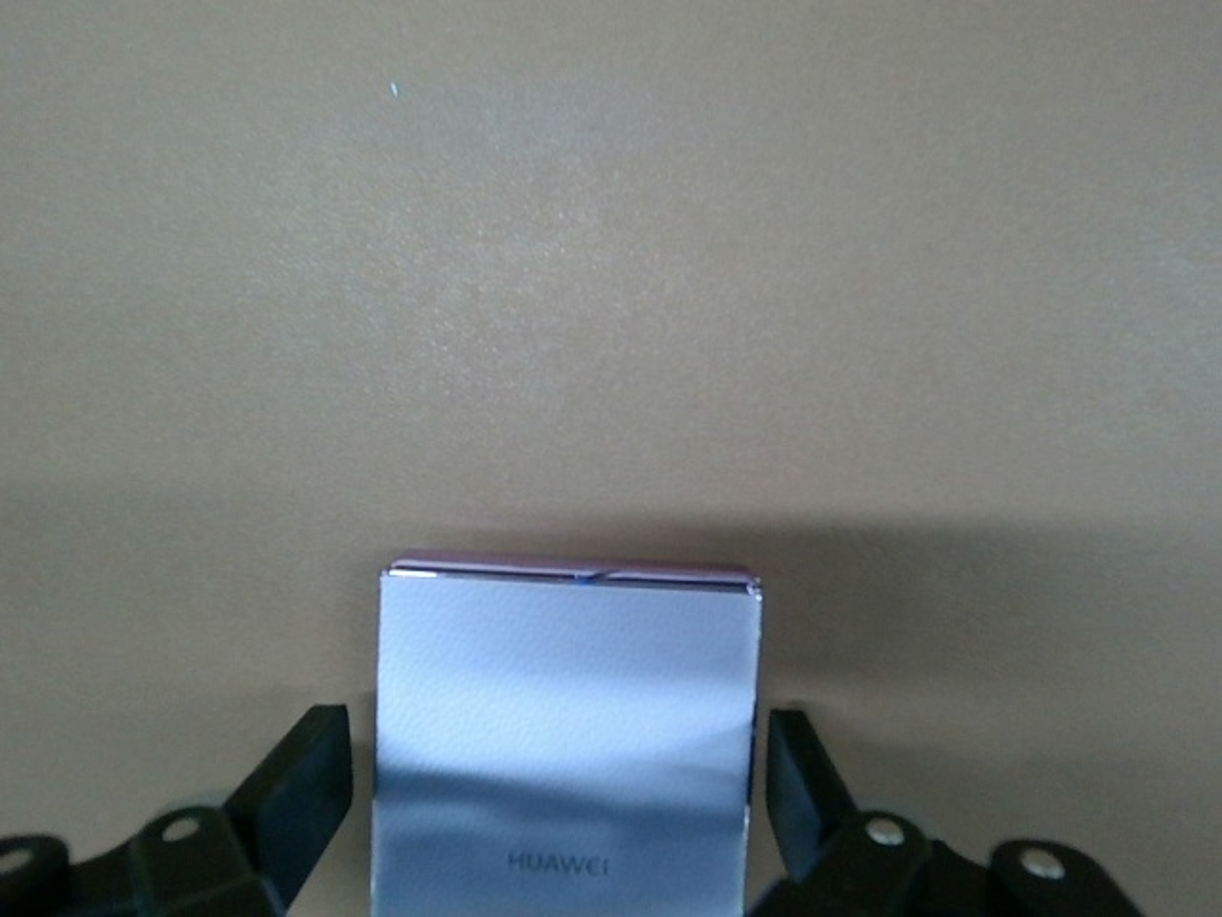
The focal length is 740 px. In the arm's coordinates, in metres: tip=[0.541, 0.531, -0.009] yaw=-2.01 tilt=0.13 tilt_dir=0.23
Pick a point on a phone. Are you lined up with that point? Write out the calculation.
Phone: at (564, 734)
Spot straight below the gripper: (567, 730)
Error right in the image ≈ 0.003 m
Error up in the image ≈ 0.009 m
Image right, in the arm's axes = (cos(yaw), sin(yaw)) = (cos(-2.01), sin(-2.01)) = (-0.425, -0.905)
Image up, in the arm's axes = (-sin(yaw), cos(yaw)) = (0.905, -0.425)
Move = error right × image right + error up × image up = 0.003 × (-0.425, -0.905) + 0.009 × (0.905, -0.425) = (0.007, -0.007) m
New position = tip + move = (0.541, 0.531) + (0.007, -0.007) = (0.548, 0.524) m
Length of the move = √(0.007² + (-0.007)²) = 0.010 m
Lined up (within 0.02 m)? 0.010 < 0.02, so yes
